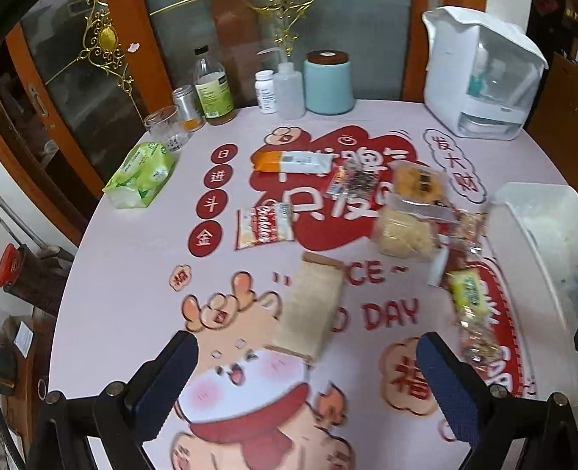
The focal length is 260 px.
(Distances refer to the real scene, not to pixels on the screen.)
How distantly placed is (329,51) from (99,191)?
0.939 metres

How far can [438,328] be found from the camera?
0.834ft

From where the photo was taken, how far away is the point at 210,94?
0.493 metres

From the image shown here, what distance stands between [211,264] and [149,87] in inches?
20.75

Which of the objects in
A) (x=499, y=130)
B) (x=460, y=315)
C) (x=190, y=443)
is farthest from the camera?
(x=499, y=130)

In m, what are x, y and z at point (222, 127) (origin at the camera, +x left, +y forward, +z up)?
(0.154, 0.554, 0.249)

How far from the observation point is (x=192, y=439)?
210 millimetres

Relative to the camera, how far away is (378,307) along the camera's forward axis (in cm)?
28.1

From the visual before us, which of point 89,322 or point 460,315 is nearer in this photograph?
point 460,315

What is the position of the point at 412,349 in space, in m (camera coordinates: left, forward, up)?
(-0.137, 0.246, -0.126)

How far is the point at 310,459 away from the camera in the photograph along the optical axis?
0.191m

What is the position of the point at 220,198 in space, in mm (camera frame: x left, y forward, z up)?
(111, 413, 60)

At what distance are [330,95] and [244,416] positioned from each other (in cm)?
57.4

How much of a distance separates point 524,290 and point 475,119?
386 millimetres

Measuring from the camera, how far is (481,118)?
0.403 meters

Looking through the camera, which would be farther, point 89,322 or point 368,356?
point 89,322

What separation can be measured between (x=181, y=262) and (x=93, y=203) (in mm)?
985

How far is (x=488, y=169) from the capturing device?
404 mm

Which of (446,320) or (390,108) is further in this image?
(390,108)

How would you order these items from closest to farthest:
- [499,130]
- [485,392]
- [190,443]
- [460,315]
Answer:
[485,392] → [190,443] → [460,315] → [499,130]

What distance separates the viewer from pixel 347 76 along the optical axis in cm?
46.7

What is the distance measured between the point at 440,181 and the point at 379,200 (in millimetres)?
101

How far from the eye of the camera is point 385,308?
279mm
